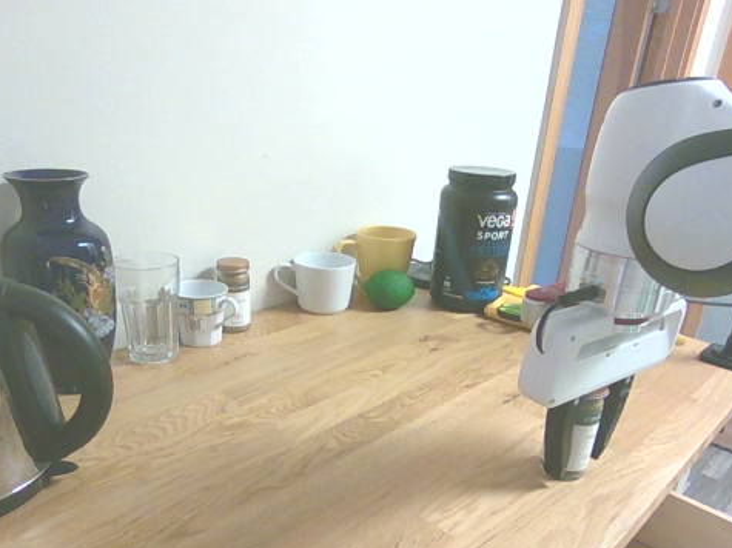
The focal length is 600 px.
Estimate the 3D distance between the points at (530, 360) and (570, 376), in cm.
3.6
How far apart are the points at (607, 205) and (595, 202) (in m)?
0.013
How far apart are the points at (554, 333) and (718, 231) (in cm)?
15.5
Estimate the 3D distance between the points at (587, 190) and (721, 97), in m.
0.108
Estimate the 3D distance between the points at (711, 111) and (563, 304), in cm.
16.7
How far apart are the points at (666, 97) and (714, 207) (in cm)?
13.6
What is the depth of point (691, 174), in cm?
35.7
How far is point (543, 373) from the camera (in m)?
0.499
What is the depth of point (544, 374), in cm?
49.8
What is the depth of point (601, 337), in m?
0.518
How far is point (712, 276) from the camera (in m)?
0.366
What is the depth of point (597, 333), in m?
0.506
